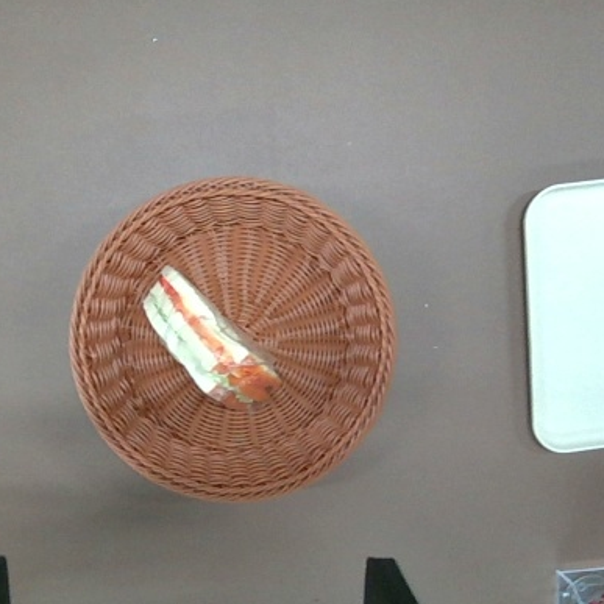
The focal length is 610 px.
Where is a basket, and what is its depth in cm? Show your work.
Position in the image: (117, 272)
Opposite edges: (69, 339), (395, 339)
Apparent span = 395 − 69 = 326 px
True span ≈ 29.2 cm
Depth = focal length × true span / apparent span = 610 × 29.2 / 326 = 54.6 cm
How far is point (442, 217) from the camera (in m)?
0.581
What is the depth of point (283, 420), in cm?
59.7
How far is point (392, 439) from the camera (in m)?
0.617
